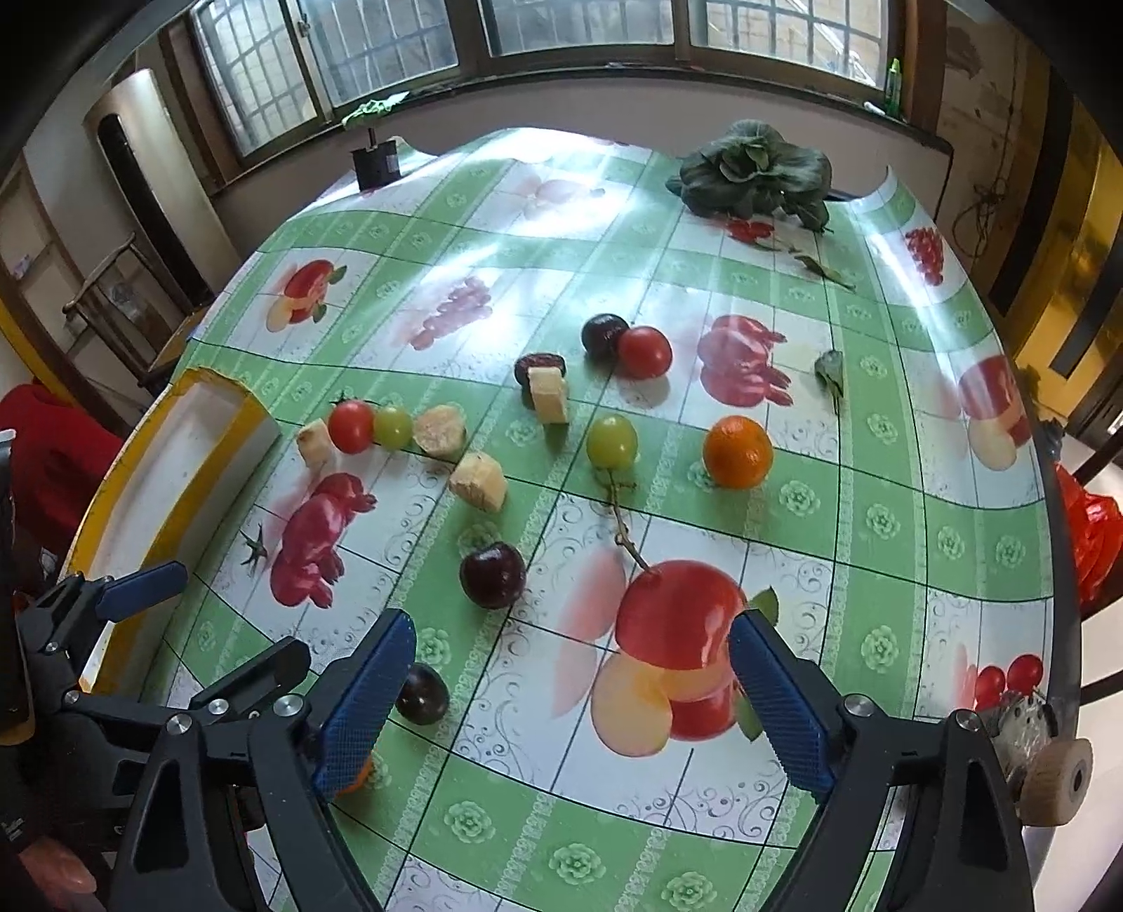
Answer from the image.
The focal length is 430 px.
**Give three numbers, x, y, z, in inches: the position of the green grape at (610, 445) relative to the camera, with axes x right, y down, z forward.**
(0.8, -1.0, 8.1)

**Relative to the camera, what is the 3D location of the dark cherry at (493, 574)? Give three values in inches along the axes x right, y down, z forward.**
(-1.2, 1.3, 7.0)

